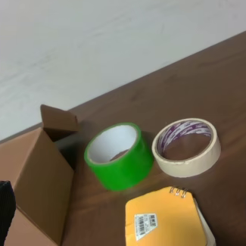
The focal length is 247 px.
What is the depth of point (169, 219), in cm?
25.1
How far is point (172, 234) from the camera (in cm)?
23.7
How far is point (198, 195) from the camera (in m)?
0.281
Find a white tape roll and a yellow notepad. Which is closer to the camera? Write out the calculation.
White tape roll: at (187, 147), depth ≈ 35.3 cm
Yellow notepad: at (165, 218), depth ≈ 25.4 cm
Compare the depths: 25.4 < 35.3
Closer to the camera: yellow notepad
